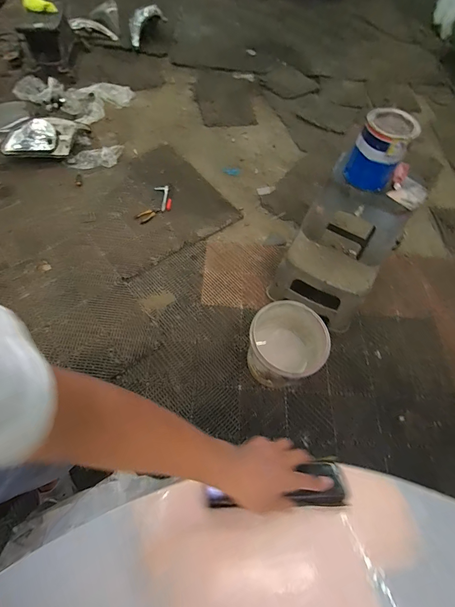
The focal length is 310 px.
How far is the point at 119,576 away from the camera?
0.433 m

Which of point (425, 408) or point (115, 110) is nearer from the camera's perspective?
point (425, 408)

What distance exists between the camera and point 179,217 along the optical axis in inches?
69.34

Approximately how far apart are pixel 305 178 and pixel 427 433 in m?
1.558

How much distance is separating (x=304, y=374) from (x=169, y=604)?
758 millimetres

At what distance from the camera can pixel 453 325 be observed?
160.0 cm

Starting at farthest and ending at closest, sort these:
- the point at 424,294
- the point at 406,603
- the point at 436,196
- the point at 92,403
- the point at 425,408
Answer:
the point at 436,196 → the point at 424,294 → the point at 425,408 → the point at 406,603 → the point at 92,403

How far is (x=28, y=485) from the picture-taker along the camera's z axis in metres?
0.620

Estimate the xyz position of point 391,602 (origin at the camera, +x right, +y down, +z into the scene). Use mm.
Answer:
(217, 397, 407)

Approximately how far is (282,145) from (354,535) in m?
2.271

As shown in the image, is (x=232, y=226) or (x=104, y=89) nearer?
(x=232, y=226)

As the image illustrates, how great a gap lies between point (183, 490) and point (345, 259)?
113.8 centimetres

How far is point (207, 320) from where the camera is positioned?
4.878 ft

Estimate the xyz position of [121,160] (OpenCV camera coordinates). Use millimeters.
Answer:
(-670, -907, 1936)

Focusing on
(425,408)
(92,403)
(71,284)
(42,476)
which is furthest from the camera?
(71,284)

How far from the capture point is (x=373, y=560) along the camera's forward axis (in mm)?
441

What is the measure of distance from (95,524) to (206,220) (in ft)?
5.078

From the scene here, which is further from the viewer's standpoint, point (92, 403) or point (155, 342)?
point (155, 342)

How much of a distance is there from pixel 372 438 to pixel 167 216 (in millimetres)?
1493

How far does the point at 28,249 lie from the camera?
1574 millimetres

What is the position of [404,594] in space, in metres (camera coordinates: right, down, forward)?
(0.262, 0.430, 0.453)

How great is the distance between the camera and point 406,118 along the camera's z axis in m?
0.980

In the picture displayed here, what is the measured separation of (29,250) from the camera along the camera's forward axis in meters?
1.574
